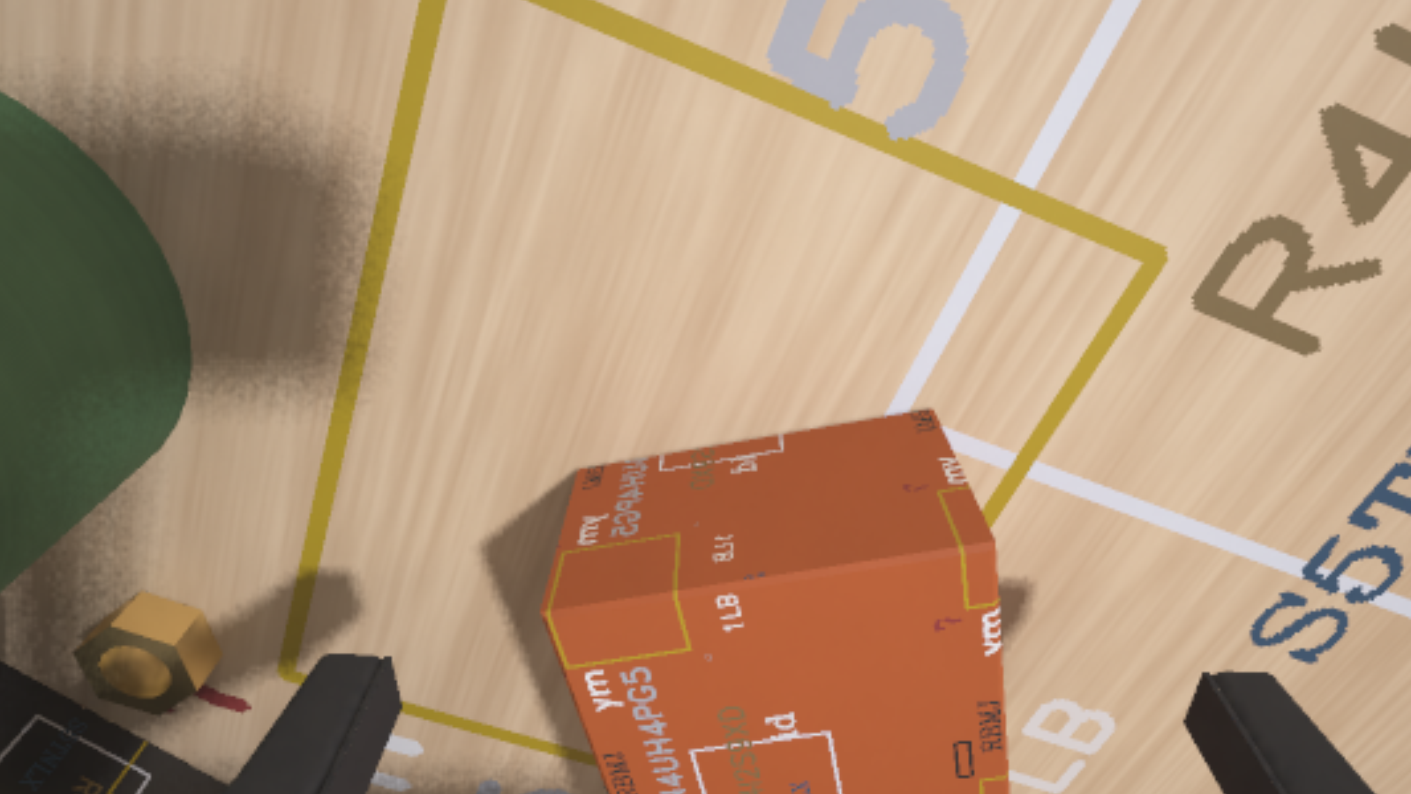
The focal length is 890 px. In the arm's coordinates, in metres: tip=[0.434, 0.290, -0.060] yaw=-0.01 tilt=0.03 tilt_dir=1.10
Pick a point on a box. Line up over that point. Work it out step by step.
Box: pixel (790, 668)
Spot straight below the gripper: (789, 661)
Gap right in the picture ≈ 0.000 m
Gap up in the picture ≈ -0.001 m
Picture right, in the arm's axes = (cos(yaw), sin(yaw)) = (cos(-0.01), sin(-0.01)) = (1.000, -0.010)
Picture up, in the arm's axes = (-sin(yaw), cos(yaw)) = (0.010, 1.000)
Move = gap right · picture right + gap up · picture up = 0.000 · (1.000, -0.010) + (-0.001) · (0.010, 1.000) = (0.000, -0.001) m
Target = tip + move = (0.434, 0.290) + (0.000, -0.001) = (0.434, 0.289) m
Length of the move = √(0.000² + (-0.001)²) = 0.001 m
Already lined up (within 0.02 m)? 0.001 < 0.02, so yes
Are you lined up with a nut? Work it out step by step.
Nut: pixel (138, 670)
Spot straight below the gripper: (789, 661)
Gap right in the picture ≈ -0.121 m
Gap up in the picture ≈ -0.035 m
Picture right, in the arm's axes = (cos(yaw), sin(yaw)) = (cos(-0.01), sin(-0.01)) = (1.000, -0.010)
Picture up, in the arm's axes = (-sin(yaw), cos(yaw)) = (0.010, 1.000)
Move = gap right · picture right + gap up · picture up = -0.121 · (1.000, -0.010) + (-0.035) · (0.010, 1.000) = (-0.121, -0.034) m
Target = tip + move = (0.434, 0.290) + (-0.121, -0.034) = (0.313, 0.256) m
Length of the move = √((-0.121)² + (-0.034)²) = 0.126 m
Lined up (within 0.02 m)? 0.126 ≥ 0.02, so no
